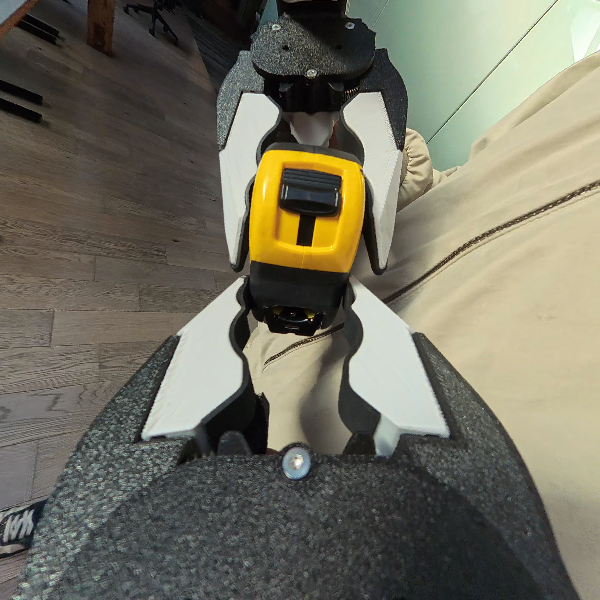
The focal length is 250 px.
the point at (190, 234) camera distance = 175.9 centimeters
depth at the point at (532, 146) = 17.0 centimeters
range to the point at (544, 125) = 17.0 centimeters
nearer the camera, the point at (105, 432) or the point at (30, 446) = The point at (105, 432)
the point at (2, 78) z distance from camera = 160.7 centimeters
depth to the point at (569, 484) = 10.5 centimeters
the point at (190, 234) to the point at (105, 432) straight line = 190.6 centimeters
